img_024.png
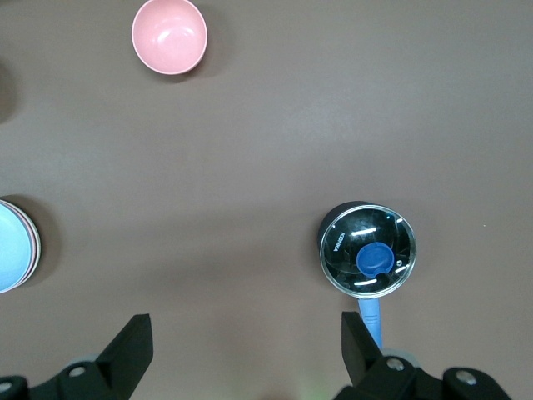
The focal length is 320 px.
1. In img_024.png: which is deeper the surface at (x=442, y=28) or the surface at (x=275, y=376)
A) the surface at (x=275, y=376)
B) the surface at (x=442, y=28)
A)
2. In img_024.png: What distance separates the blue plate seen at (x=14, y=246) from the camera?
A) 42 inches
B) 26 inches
B)
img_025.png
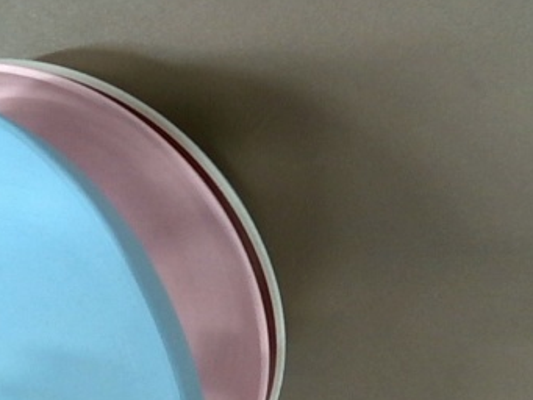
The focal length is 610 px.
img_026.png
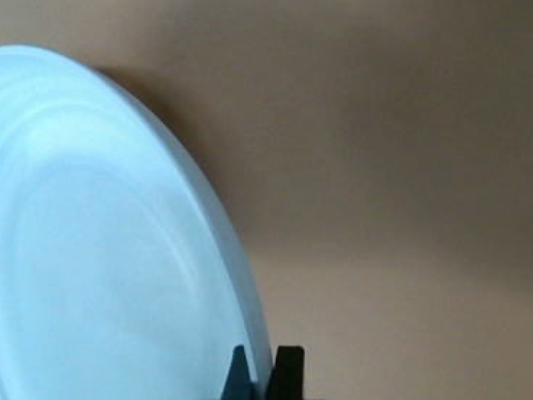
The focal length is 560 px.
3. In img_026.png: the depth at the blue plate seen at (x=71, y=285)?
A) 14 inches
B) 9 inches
B)
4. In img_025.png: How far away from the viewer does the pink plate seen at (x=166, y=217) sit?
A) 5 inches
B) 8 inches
B)
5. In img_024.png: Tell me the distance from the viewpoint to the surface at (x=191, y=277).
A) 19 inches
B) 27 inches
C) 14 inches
B)
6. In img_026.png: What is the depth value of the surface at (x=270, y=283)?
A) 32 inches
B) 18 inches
B)
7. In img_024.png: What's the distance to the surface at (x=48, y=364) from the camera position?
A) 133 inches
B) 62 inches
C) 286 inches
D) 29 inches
D)
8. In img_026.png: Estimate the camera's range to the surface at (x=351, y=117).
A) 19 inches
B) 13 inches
B)
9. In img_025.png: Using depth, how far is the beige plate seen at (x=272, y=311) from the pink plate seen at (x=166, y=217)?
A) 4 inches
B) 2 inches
B)
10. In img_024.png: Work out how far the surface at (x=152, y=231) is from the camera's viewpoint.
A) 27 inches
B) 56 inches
A)
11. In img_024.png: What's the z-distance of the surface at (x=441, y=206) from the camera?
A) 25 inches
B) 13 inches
A)
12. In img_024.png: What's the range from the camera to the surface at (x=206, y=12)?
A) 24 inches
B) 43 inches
A)
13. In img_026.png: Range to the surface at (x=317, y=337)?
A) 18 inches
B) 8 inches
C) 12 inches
A)
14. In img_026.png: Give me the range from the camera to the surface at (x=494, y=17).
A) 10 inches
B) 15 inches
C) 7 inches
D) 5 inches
A)
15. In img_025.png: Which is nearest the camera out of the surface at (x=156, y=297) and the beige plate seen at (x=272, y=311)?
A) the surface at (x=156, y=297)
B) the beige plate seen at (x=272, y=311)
A)
